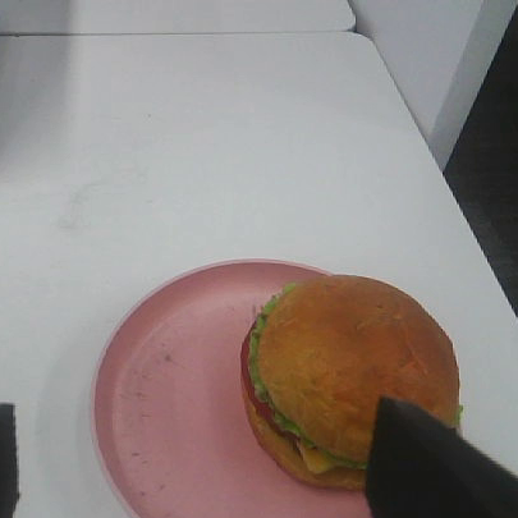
(1) With the camera held level facing south, which way from centre lies the burger, west or east?
Solution: west
(2) To keep a napkin apart from the burger, which side of the photo, right or left, should it be placed on?
Solution: left
